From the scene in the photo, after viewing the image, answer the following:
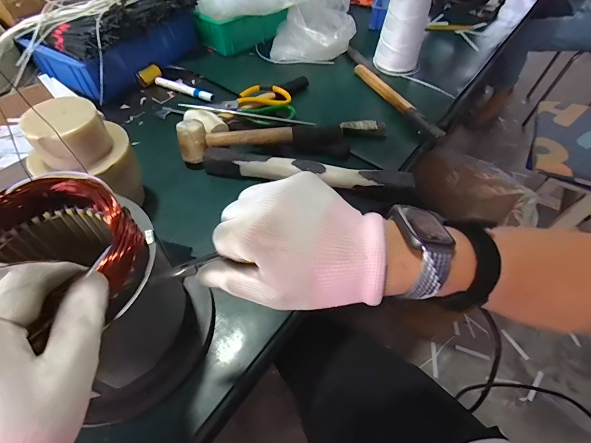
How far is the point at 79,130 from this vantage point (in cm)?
36.1

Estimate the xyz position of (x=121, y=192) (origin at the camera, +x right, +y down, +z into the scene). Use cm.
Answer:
(-21.6, -3.6, 40.6)

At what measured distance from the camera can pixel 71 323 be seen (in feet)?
0.609

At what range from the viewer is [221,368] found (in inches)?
13.88

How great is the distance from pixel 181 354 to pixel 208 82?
1.827 ft

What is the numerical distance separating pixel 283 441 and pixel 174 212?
77.5 centimetres

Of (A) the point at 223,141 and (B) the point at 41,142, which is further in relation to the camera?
(A) the point at 223,141

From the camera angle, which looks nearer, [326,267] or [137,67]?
[326,267]

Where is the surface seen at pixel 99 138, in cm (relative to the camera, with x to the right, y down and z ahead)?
(-23.2, -9.9, 38.5)

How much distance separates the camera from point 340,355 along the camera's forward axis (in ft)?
1.506

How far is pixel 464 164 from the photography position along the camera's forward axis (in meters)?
0.992

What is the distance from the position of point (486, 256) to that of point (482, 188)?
2.879 ft

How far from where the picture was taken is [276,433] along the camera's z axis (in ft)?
3.018

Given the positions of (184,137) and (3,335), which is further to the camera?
(184,137)

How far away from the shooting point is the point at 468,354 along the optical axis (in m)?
1.055

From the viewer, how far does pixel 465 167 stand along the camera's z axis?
0.991 m

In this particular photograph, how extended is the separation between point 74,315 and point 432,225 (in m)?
0.233

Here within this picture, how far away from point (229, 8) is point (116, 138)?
0.447 meters

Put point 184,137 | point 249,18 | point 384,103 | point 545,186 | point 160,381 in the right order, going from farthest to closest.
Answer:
point 545,186
point 249,18
point 384,103
point 184,137
point 160,381

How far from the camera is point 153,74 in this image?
684mm

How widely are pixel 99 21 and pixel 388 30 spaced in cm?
56.0

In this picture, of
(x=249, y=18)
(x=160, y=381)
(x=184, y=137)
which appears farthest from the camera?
(x=249, y=18)

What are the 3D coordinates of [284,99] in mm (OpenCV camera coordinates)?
(-22, -235, 627)
